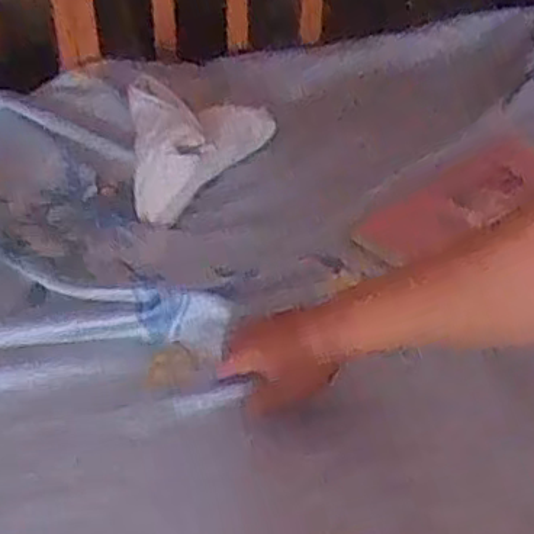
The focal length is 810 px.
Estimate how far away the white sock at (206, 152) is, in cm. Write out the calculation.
Edges: (152, 76), (152, 224)
True size ≈ 16.6 cm
Size in pixels = 224 - 76 = 148 px
Depth = focal length × true size / size in pixels = 810 × 16.6 / 148 = 90.9 cm
